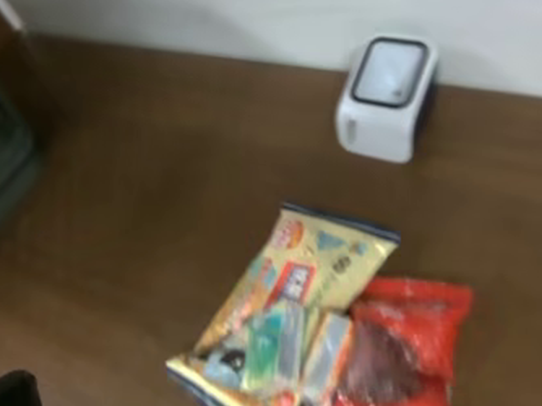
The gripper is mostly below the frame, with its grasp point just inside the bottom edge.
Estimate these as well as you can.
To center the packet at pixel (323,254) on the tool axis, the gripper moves 3cm to the right and 17cm down.
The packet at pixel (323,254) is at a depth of 50cm.
